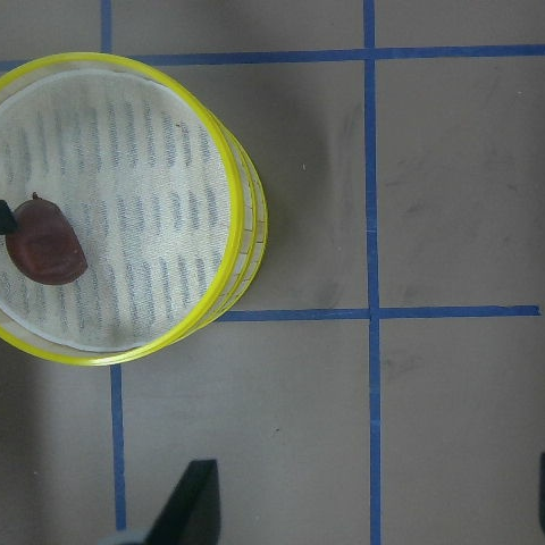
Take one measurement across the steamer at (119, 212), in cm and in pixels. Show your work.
True size ≈ 21.4 cm
Opposite edges: (119, 57), (119, 362)
Apparent size = 362 − 57 = 305 px
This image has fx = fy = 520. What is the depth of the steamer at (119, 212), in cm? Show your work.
Depth = focal length × true size ÷ apparent size = 520 × 21.4 ÷ 305 = 36.5 cm
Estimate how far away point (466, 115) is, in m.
0.480
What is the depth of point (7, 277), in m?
0.395
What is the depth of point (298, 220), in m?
0.486
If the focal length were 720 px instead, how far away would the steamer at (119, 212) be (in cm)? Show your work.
Depth = focal length × true size ÷ apparent size = 720 × 21.4 ÷ 305 = 50.5 cm
